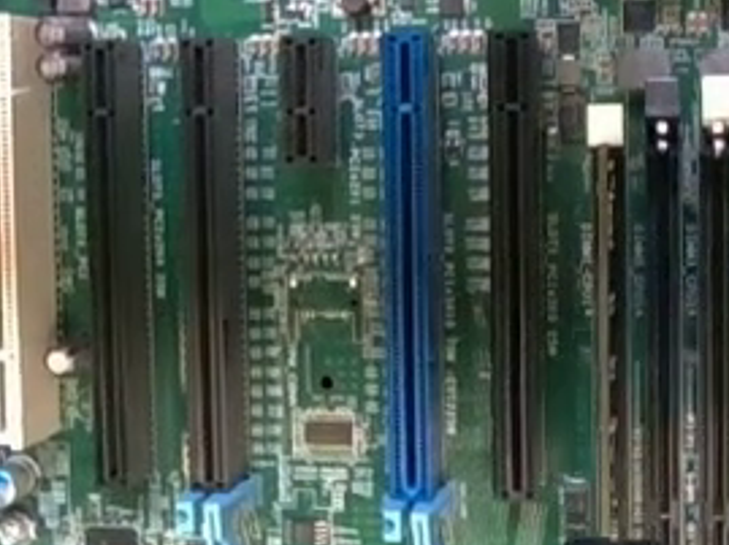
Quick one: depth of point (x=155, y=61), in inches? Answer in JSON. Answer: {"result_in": 8.9}
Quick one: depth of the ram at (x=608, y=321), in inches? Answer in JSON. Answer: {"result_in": 8.0}
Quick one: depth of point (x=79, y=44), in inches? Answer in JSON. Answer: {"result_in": 8.7}
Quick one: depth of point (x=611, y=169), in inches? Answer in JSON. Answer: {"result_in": 7.4}
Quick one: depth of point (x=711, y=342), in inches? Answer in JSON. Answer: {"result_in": 7.8}
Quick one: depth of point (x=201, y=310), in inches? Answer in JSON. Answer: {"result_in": 8.6}
